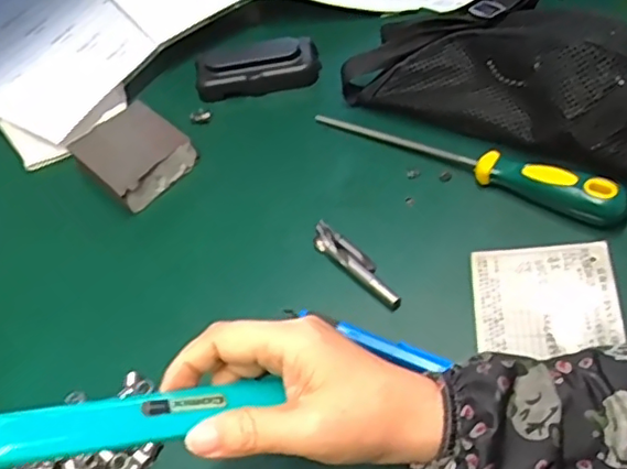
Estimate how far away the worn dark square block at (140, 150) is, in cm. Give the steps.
Opposite edges: (102, 181), (172, 124)
Real size across the line of sight ~ 7.1 cm
Size in the image = sqrt((172 - 102)**2 + (181 - 124)**2) = 90 px
Focal length ~ 630 px
Distance = focal length * real size / size in the image = 630 * 7.1 / 90 = 49.7 cm
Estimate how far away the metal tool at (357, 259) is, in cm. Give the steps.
Opposite edges: (315, 231), (401, 300)
Real size across the line of sight ~ 7.4 cm
Size in the image = sqrt((401 - 315)**2 + (300 - 231)**2) = 110 px
Distance = focal length * real size / size in the image = 630 * 7.4 / 110 = 42.4 cm
